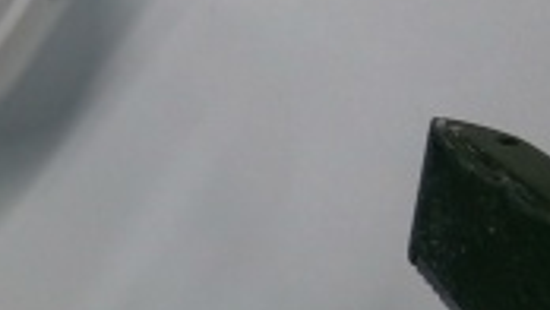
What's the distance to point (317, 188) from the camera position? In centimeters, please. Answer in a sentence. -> Seen from the camera, point (317, 188) lies at a depth of 22 cm.
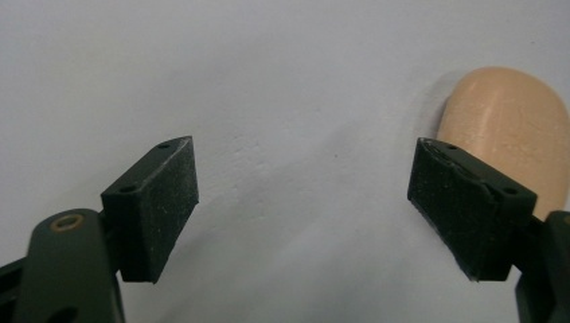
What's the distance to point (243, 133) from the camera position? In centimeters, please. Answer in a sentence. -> Seen from the camera, point (243, 133) lies at a depth of 14 cm.
